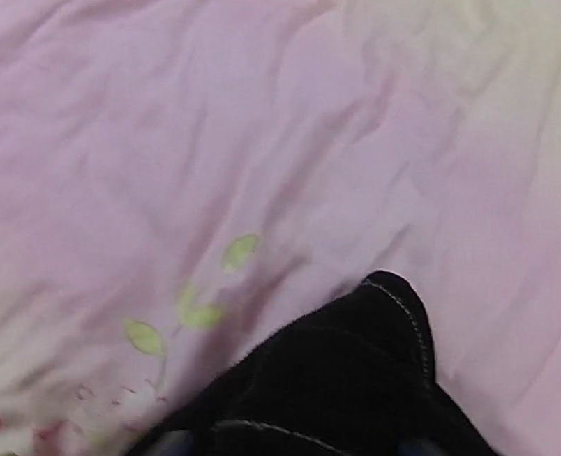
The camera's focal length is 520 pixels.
1. Quick one: depth of pixel (354, 72)? In inches, please. Number only.
13.0
2. Is pixel (518, 97) nearer than 30 in to the camera or not? (Y/N)
Y
3. Is it pixel (444, 242) or pixel (463, 8) that's farther from the camera?
pixel (463, 8)
4. Depth of pixel (116, 267) from the viewer? In inches, please. Number only.
10.3
5. Does the gap between the lens and pixel (93, 368) exceed 6 in? (Y/N)
Y
6. Depth estimate for pixel (15, 337), please. In inches, please. Number only.
9.3
7. Distance, pixel (15, 337) to pixel (354, 72)? In inches, please. Number only.
10.0
